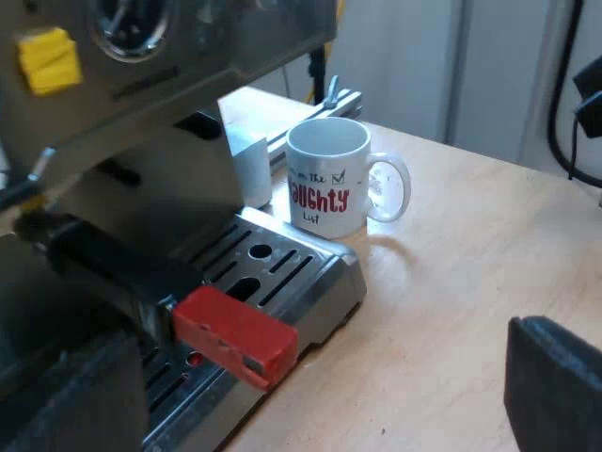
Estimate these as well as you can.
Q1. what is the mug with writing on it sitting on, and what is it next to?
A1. the mug is on the wooden table, next to the metal coffee machine.

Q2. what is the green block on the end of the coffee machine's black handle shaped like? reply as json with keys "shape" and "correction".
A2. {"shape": "rectangular", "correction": "the block is red, not green"}

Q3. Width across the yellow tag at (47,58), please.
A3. 22 mm

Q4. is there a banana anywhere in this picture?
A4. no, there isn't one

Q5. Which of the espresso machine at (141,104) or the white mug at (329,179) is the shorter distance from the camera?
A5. The espresso machine

